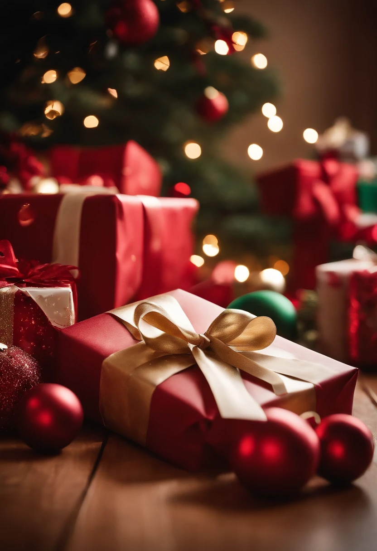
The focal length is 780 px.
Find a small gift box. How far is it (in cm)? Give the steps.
Location: (192, 375)
Edges: (60, 364), (353, 386)
Span in pixels = sqrt((353 - 60)^2 + (386 - 364)^2) = 294 px
True span ≈ 24.6 cm
Distance from the camera = focal length * true span / span in pixels = 780 * 24.6 / 294 = 65.3 cm
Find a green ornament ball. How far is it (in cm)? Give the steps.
Location: (270, 310)
Edges: (242, 295), (296, 323)
Span in pixels = sqrt((296 - 242)^2 + (323 - 295)^2) = 61 px
True span ≈ 6.7 cm
Distance from the camera = focal length * true span / span in pixels = 780 * 6.7 / 61 = 85.7 cm
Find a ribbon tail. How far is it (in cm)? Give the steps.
Location: (292, 367)
Edges: (239, 353), (331, 376)
Span in pixels = sqrt((331 - 239)^2 + (376 - 353)^2) = 95 px
True span ≈ 8.0 cm
Distance from the camera = focal length * true span / span in pixels = 780 * 8.0 / 95 = 65.7 cm
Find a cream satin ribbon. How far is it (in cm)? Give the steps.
Location: (187, 351)
Edges: (101, 370), (326, 367)
Span in pixels = sqrt((326 - 101)^2 + (370 - 367)^2) = 225 px
True span ≈ 18.9 cm
Distance from the camera = focal length * true span / span in pixels = 780 * 18.9 / 225 = 65.5 cm
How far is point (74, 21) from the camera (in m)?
1.038
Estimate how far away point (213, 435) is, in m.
0.606
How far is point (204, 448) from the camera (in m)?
0.614
